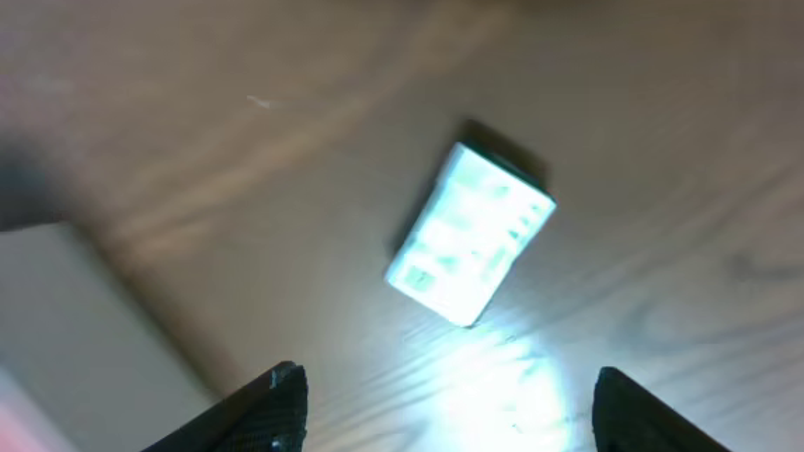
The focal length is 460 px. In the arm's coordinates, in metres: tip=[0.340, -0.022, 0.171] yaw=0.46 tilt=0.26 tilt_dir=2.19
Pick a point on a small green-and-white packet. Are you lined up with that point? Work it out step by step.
Small green-and-white packet: at (472, 235)
Where the gripper would land: (458, 250)
Offset right in the image ≈ 0.008 m
Offset up in the image ≈ 0.009 m
Image right, in the arm's axes = (cos(yaw), sin(yaw)) = (cos(0.46), sin(0.46)) = (0.896, 0.444)
Image up, in the arm's axes = (-sin(yaw), cos(yaw)) = (-0.444, 0.896)
Move = offset right × image right + offset up × image up = 0.008 × (0.896, 0.444) + 0.009 × (-0.444, 0.896) = (0.003, 0.012) m
Goal = tip + move = (0.340, -0.022) + (0.003, 0.012) = (0.343, -0.010) m
Distance to move = √(0.003² + 0.012²) = 0.012 m
Lined up (within 0.02 m)? 0.012 < 0.02, so yes
